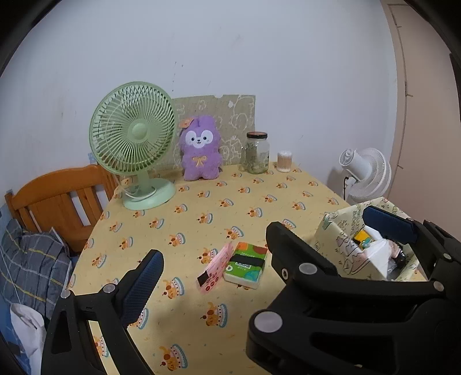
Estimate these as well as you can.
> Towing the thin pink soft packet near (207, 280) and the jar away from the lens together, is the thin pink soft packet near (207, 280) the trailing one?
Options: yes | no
yes
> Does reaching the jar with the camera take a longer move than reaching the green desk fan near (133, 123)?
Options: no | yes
yes
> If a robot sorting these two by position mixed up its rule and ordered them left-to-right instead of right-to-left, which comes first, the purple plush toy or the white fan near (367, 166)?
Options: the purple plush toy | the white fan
the purple plush toy
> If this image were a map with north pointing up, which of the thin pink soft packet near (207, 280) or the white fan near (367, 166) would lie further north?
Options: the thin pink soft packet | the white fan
the white fan
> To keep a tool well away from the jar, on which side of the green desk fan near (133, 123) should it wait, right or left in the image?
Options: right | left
left
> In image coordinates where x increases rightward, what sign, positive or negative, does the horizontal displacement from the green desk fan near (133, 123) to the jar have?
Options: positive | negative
positive
